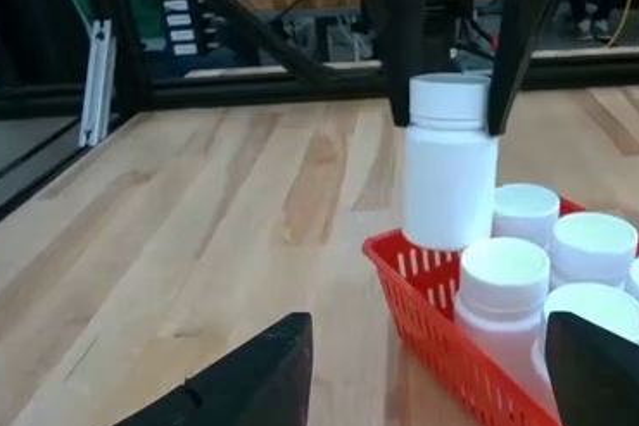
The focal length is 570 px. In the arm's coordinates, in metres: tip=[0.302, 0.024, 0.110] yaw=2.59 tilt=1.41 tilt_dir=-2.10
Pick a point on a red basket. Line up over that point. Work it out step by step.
Red basket: at (486, 388)
Where the gripper would land: below the image
Offset right in the image ≈ 0.018 m
Offset up in the image ≈ 0.078 m
Image right, in the arm's axes = (cos(yaw), sin(yaw)) = (cos(2.59), sin(2.59)) = (-0.852, 0.524)
Image up, in the arm's axes = (-sin(yaw), cos(yaw)) = (-0.524, -0.852)
Move = offset right × image right + offset up × image up = 0.018 × (-0.852, 0.524) + 0.078 × (-0.524, -0.852) = (-0.056, -0.057) m
Target = tip + move = (0.302, 0.024) + (-0.056, -0.057) = (0.246, -0.033) m
Distance to move = √((-0.056)² + (-0.057)²) = 0.080 m
Lined up to begin with (within 0.02 m)? 0.080 ≥ 0.02, so no
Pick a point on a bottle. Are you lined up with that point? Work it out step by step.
Bottle: at (451, 149)
Where the gripper would land: below the image
Offset right in the image ≈ 0.014 m
Offset up in the image ≈ 0.130 m
Image right, in the arm's axes = (cos(yaw), sin(yaw)) = (cos(2.59), sin(2.59)) = (-0.852, 0.524)
Image up, in the arm's axes = (-sin(yaw), cos(yaw)) = (-0.524, -0.852)
Move = offset right × image right + offset up × image up = 0.014 × (-0.852, 0.524) + 0.130 × (-0.524, -0.852) = (-0.080, -0.103) m
Target = tip + move = (0.302, 0.024) + (-0.080, -0.103) = (0.222, -0.079) m
Distance to move = √((-0.080)² + (-0.103)²) = 0.130 m
Lined up (within 0.02 m)? 0.130 ≥ 0.02, so no
